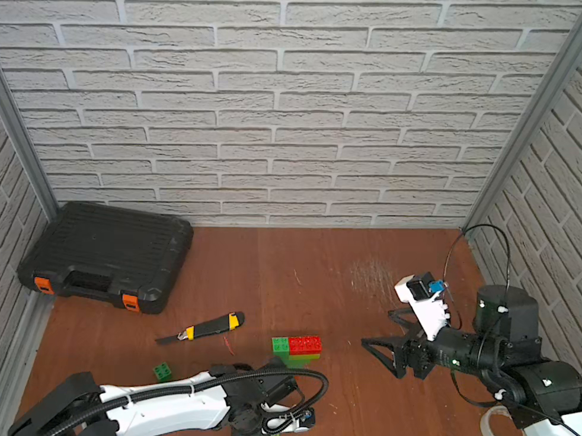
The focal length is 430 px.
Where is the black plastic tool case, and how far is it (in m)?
(137, 260), 1.057 m
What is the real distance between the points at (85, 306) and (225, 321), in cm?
35.0
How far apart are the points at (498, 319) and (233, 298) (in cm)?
65.1
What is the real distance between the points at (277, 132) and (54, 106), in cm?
52.4
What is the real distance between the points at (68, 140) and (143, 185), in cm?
21.5
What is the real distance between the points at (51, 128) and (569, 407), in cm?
111.0
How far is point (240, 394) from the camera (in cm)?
60.7
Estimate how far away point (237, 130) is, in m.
1.042
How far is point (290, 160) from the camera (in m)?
1.108
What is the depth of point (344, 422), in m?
0.887
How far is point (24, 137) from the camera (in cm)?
101.7
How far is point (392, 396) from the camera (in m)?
0.927
